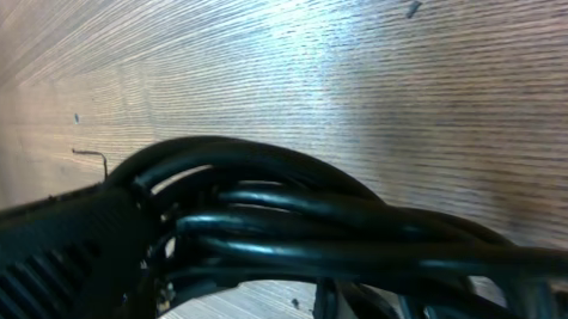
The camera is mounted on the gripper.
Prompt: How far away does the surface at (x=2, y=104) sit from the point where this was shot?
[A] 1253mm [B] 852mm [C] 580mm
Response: [C] 580mm

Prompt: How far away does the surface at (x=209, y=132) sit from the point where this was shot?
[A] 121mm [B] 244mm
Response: [B] 244mm

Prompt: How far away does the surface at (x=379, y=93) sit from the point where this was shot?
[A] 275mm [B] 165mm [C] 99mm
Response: [B] 165mm

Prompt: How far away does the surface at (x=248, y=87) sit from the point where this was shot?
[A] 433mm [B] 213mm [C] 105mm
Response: [B] 213mm

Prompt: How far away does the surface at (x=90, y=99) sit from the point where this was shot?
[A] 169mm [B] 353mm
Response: [B] 353mm

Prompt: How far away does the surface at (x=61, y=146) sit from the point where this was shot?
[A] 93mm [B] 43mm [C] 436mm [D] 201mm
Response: [C] 436mm

